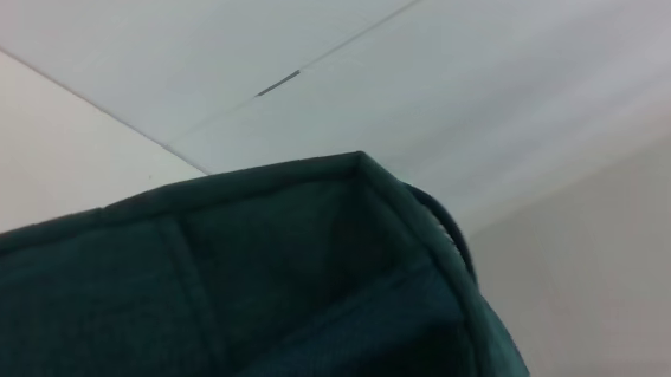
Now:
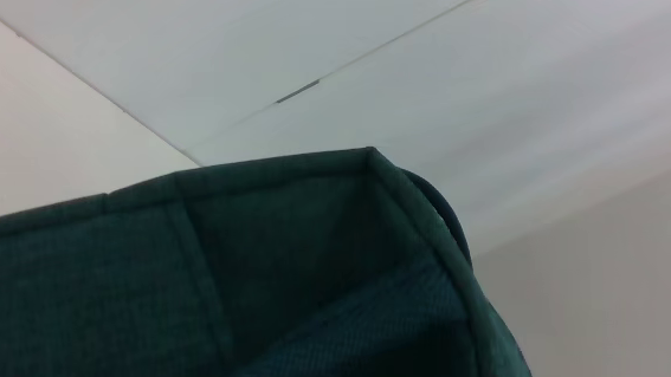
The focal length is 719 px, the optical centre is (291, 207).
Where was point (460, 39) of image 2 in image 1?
[446, 17]
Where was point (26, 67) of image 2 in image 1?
out of view
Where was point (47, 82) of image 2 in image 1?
[17, 88]
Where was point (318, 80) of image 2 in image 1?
[300, 70]
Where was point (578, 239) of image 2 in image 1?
[575, 206]
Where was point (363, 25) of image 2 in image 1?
[345, 9]
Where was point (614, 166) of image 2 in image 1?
[610, 132]
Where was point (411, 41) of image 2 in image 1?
[395, 23]
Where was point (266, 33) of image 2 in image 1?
[244, 24]
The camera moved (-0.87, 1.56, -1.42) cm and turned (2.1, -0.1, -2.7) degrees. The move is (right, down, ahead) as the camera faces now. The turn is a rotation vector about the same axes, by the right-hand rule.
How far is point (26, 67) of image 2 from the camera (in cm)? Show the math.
Match in image 1: out of view, so can't triangulate
Depth ≈ 44.3 cm
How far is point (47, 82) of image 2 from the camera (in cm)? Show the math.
Match in image 1: (17, 88)
Lens distortion: small
With the camera's turn undone = (17, 88) rotated by (-2.1, 0.1, 2.7) degrees = (25, 102)
Parallax in x = 25 - 47 = -22 px
Pixels from centre = 25 - 291 = -266 px
Depth = (focal length × move right - pixels from centre × move ahead) / parallax = (719 × (-0.87) - (-266) × (-1.42)) / (-22) = (-625.53 - 377.72) / (-22) = -1003.25 / (-22) = 45.6 cm
